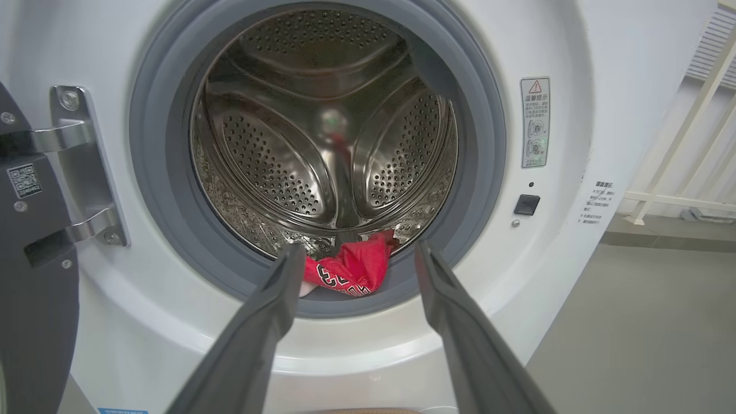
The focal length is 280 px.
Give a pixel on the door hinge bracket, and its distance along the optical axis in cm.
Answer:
(80, 167), 21.9 cm

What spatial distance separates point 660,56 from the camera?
222mm

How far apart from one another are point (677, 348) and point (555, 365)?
631 millimetres

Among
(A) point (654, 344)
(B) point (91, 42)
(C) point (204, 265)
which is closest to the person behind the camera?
(B) point (91, 42)

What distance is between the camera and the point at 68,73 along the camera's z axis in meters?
0.197

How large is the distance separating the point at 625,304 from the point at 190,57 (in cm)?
151.9

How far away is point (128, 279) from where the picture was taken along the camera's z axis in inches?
11.06

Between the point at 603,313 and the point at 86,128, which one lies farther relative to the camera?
the point at 603,313

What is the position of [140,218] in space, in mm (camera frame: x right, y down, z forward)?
(-207, -2, 245)

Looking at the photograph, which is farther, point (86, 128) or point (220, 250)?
point (220, 250)

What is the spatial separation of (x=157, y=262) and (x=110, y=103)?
0.143 meters

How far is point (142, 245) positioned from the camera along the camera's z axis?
0.845 feet

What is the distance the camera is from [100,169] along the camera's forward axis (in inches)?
9.06

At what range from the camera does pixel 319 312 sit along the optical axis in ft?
0.992

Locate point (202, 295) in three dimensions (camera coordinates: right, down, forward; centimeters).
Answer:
(-16.9, 7.6, 27.8)

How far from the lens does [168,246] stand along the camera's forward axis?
25.7 cm

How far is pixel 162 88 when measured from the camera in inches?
8.24

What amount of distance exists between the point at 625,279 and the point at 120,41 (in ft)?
5.612
